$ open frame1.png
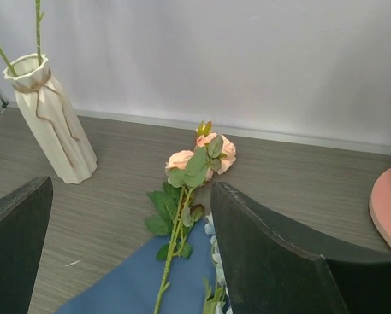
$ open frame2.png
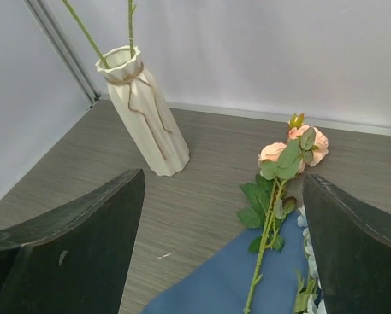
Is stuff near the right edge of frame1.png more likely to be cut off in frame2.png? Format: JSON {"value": "yes"}
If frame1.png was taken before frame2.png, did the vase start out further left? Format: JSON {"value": "yes"}
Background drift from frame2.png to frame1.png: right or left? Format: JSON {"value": "left"}
